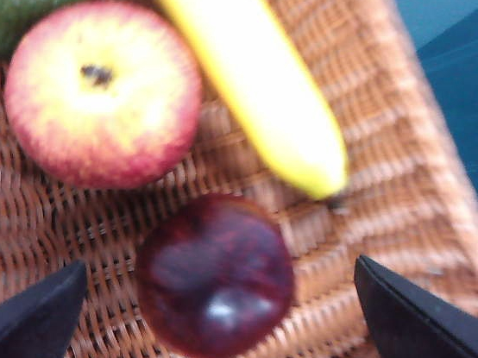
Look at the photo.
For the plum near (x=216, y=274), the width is 58 mm.
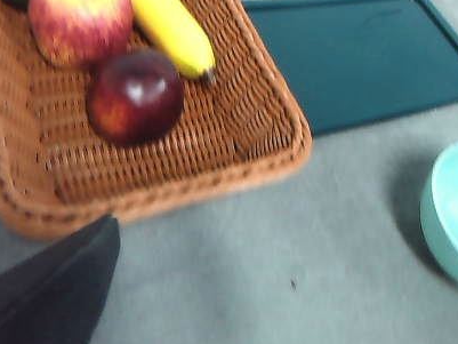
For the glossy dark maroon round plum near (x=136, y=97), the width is 62 mm.
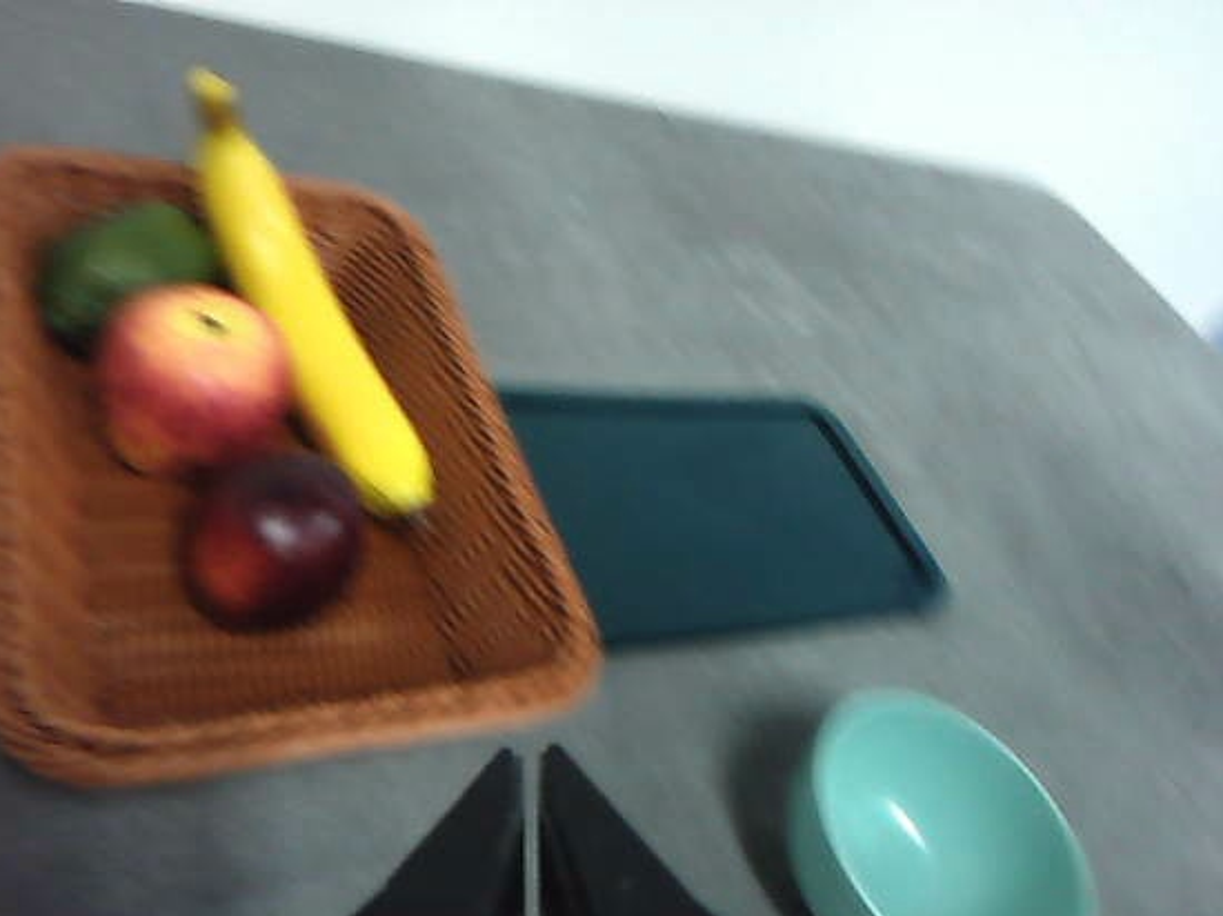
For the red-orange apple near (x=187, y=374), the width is 67 mm.
